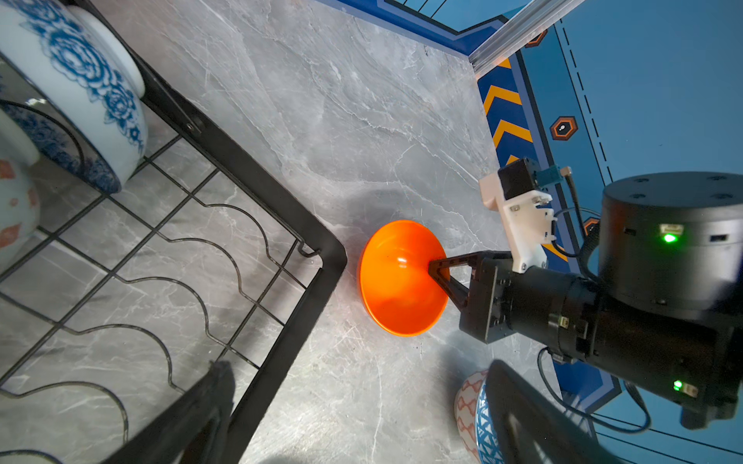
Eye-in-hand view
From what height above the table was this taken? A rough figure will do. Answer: ~26 centimeters.
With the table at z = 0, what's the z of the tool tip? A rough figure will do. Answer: ~18 centimeters.
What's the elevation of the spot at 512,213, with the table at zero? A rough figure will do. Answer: ~15 centimeters.
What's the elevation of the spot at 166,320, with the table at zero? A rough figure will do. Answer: ~0 centimeters.
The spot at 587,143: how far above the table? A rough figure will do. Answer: ~13 centimeters.
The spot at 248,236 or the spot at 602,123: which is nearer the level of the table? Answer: The spot at 248,236.
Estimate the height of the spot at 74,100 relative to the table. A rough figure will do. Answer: ~11 centimeters.
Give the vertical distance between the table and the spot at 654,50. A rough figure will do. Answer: ~24 centimeters.
